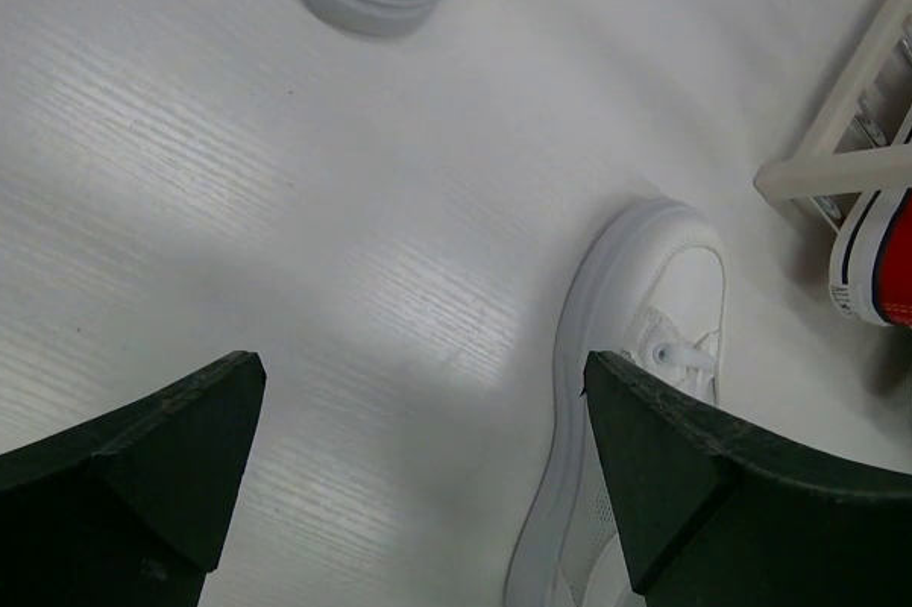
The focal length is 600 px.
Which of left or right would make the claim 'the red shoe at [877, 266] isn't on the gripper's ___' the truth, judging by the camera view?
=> left
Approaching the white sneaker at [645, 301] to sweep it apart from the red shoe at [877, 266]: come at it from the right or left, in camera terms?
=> right
